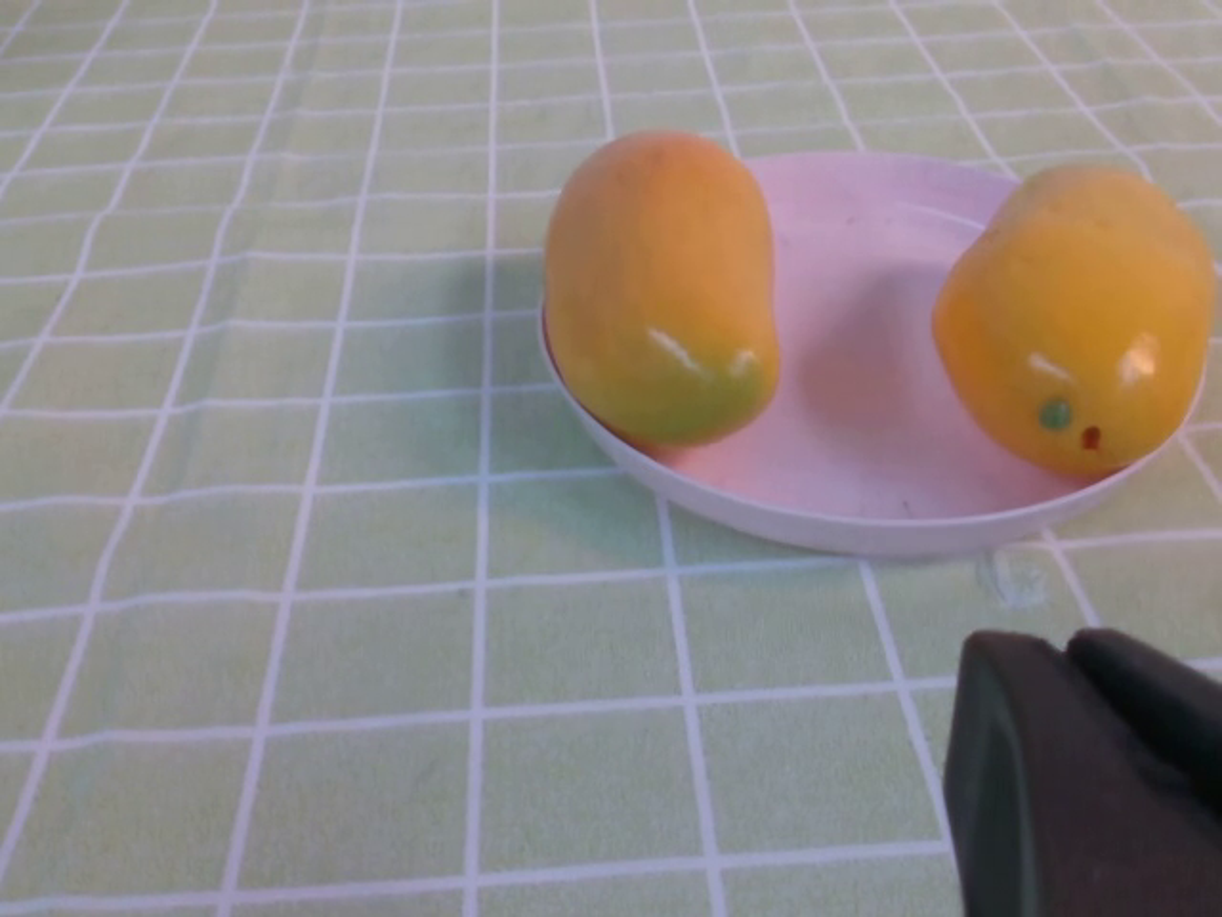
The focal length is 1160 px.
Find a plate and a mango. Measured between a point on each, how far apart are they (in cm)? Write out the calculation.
Plate: pixel (867, 463), depth: about 31.7 cm
Mango: pixel (659, 329), depth: about 27.9 cm
Offset in the image plane: about 6.7 cm
Depth offset = 31.7 - 27.9 = 3.8 cm
Distance = sqrt(offset in the image plane^2 + depth offset^2) = sqrt(6.7^2 + 3.8^2) = 7.7 cm
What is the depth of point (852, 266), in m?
0.390
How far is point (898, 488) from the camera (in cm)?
30.9
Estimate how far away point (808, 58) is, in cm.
52.2
